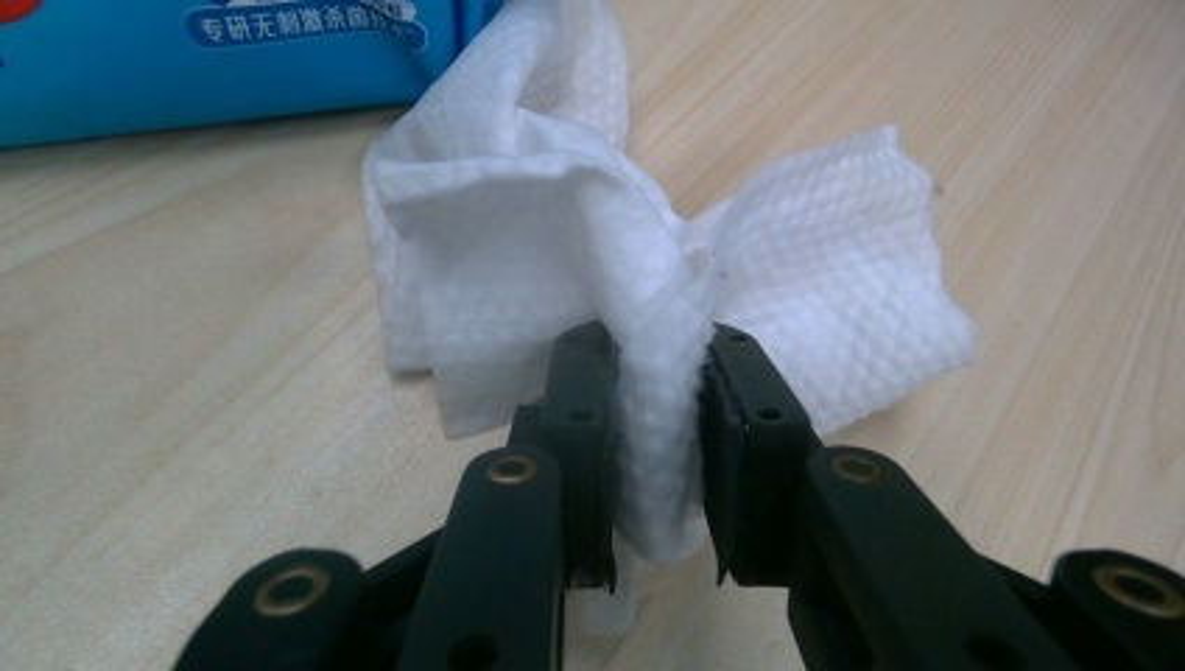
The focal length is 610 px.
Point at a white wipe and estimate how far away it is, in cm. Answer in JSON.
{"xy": [532, 241], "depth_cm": 9.2}
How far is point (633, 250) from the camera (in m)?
0.087
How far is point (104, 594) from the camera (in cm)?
9.1
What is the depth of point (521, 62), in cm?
10.2
